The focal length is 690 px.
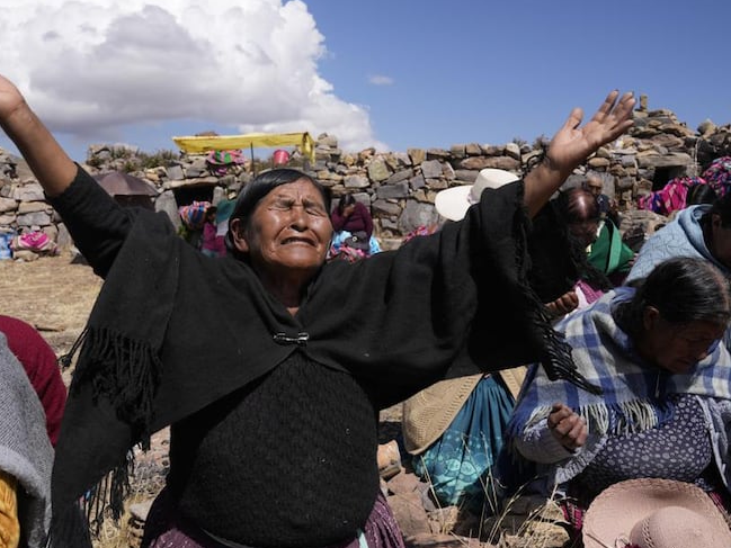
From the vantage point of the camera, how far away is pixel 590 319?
2841 mm

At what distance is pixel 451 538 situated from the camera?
9.99 feet

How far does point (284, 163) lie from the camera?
16.3 metres

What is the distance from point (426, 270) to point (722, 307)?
1.38 metres

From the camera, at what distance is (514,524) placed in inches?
112

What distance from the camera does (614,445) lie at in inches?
105

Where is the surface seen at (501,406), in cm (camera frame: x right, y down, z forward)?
(73, 71, 368)

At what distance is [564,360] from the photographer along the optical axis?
1.62 meters

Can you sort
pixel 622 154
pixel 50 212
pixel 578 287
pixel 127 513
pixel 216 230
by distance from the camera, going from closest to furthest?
pixel 127 513, pixel 578 287, pixel 216 230, pixel 622 154, pixel 50 212

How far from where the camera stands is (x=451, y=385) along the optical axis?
148 inches

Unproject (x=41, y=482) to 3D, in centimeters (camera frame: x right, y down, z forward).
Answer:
(-79, 51, 169)

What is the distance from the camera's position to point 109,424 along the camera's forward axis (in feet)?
4.84

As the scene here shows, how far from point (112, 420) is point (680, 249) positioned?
2909 mm

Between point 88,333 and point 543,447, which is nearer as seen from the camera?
point 88,333

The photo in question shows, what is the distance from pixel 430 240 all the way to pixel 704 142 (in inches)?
558

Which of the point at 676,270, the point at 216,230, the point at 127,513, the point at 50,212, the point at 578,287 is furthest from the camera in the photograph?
the point at 50,212

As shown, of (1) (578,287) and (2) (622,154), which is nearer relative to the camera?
(1) (578,287)

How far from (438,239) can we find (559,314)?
164 centimetres

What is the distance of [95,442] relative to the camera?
4.79 feet

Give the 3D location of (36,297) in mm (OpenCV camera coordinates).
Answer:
(-5004, 360, 10591)

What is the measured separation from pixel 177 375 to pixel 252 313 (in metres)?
0.23

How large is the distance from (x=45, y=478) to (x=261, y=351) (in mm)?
658
